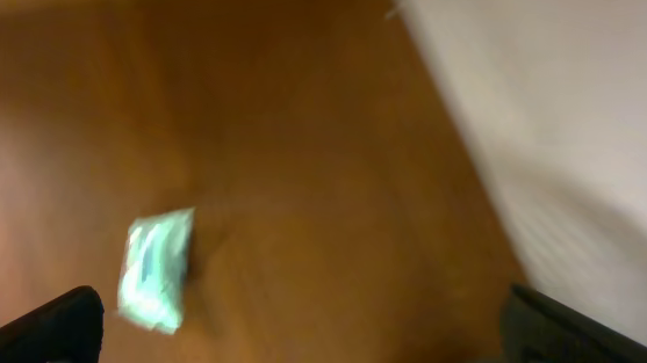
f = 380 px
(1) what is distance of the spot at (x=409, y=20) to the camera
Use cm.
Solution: 63.5 centimetres.
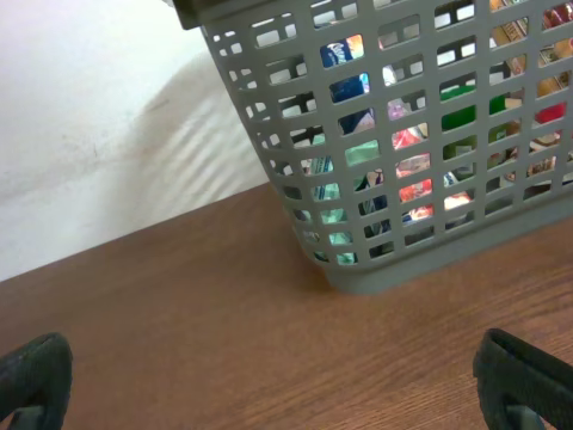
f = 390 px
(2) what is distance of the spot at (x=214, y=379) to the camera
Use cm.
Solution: 32.1 centimetres.
